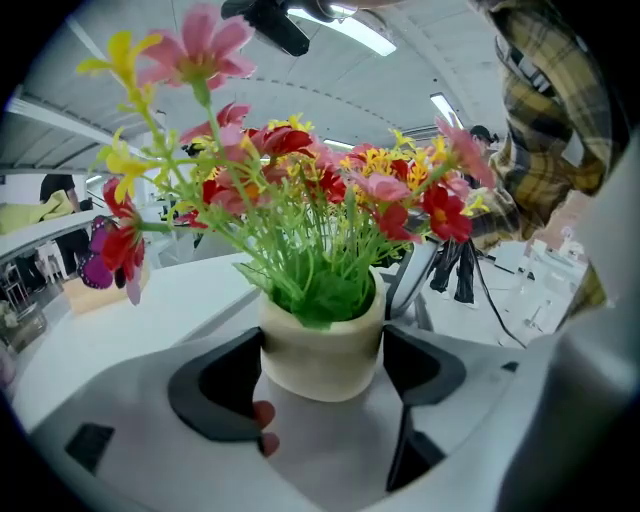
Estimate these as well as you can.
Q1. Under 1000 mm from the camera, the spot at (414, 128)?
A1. no

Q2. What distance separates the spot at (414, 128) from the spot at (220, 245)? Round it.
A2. 465 cm

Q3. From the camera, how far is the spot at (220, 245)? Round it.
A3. 79 cm

